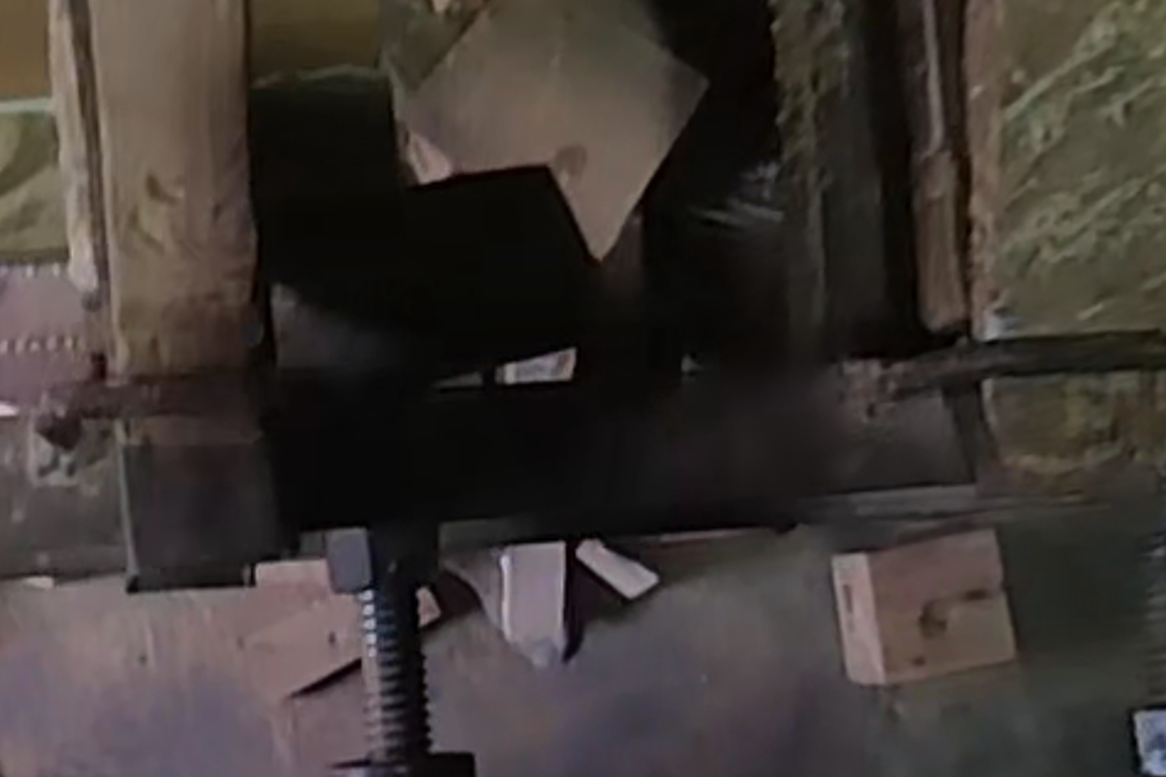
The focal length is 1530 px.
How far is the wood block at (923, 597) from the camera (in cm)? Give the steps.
Opposite edges: (838, 627), (1007, 596)
Real size: about 14.5 cm
Size in pixels = sqrt((1007 - 838)^2 + (627 - 596)^2) = 172 px
Depth = focal length * real size / size in pixels = 1530 * 14.5 / 172 = 129.0 cm
